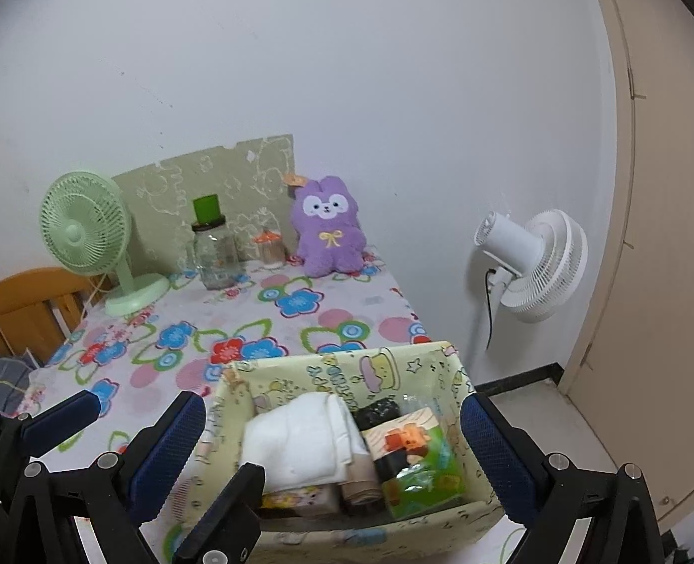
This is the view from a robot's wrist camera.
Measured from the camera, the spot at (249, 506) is 3.2 in away.
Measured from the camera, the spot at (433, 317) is 35.1 in away.
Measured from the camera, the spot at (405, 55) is 22.3 in away.
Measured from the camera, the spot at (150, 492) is 2.3 in away.
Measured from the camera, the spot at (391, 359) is 9.9 in away.
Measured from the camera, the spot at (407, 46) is 21.9 in away.
